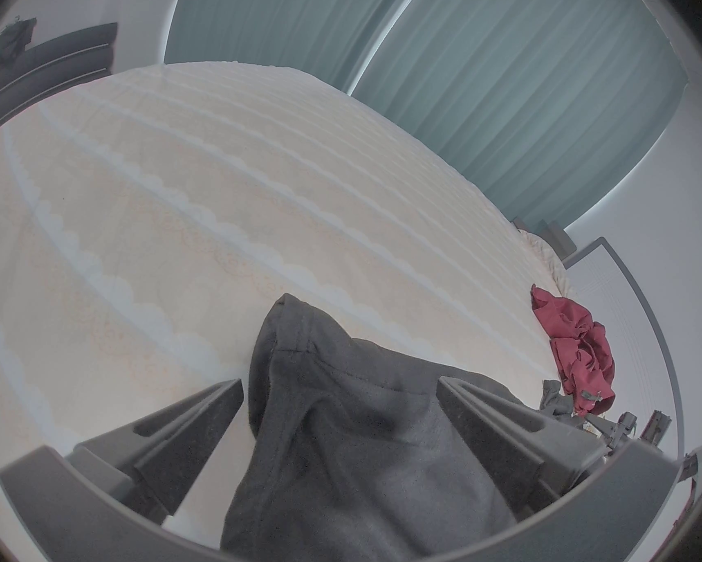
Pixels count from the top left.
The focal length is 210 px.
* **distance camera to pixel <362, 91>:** 95.8 cm
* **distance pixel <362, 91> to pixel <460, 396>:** 143.4 cm
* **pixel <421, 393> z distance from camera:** 13.4 cm
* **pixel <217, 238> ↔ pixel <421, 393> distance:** 17.5 cm
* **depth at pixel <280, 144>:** 22.7 cm
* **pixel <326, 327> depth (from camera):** 12.5 cm
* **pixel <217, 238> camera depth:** 12.4 cm
